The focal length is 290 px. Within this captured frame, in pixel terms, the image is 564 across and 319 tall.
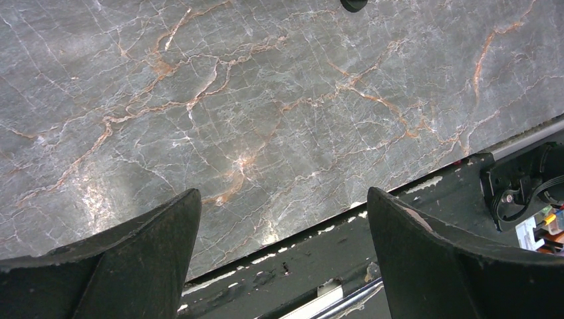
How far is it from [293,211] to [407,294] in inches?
4.75

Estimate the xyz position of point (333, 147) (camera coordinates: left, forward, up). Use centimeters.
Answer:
(-3.7, 22.7, 1.0)

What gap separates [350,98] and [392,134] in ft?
0.17

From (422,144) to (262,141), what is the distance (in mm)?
153

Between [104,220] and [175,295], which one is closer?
[175,295]

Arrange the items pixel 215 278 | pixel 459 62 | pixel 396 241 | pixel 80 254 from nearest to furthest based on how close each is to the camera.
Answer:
pixel 80 254, pixel 396 241, pixel 215 278, pixel 459 62

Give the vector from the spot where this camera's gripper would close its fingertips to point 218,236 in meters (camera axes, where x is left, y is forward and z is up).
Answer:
(0.044, 0.044, -0.033)

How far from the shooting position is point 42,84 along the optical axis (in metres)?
0.16

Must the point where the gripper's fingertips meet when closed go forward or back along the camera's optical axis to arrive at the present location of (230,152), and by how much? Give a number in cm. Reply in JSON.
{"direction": "forward", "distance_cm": 4.8}

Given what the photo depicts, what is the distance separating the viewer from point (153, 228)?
0.10 meters

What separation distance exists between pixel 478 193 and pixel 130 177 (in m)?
0.31

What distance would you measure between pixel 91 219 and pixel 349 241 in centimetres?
18.0

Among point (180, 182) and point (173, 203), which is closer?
point (173, 203)

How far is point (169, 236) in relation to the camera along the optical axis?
0.11 m

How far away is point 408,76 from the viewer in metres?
0.26

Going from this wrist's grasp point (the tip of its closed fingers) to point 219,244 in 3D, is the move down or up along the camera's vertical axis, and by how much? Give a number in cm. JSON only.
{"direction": "down", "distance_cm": 3.8}

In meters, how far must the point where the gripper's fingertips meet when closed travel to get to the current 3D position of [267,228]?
0.07

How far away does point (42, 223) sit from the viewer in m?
0.16

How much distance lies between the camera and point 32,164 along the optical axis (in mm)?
156

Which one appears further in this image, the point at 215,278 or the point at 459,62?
the point at 459,62

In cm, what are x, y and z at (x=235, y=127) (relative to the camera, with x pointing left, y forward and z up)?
(3.5, 19.8, 2.2)

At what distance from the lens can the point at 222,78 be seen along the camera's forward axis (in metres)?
0.20

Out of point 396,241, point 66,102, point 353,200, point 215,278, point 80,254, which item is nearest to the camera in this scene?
point 80,254

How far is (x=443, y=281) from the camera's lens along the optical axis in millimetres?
76

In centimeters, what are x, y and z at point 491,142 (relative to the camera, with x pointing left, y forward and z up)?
(-21.6, 30.0, 1.9)

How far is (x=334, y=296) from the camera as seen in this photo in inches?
8.84

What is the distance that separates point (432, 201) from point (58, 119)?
0.956ft
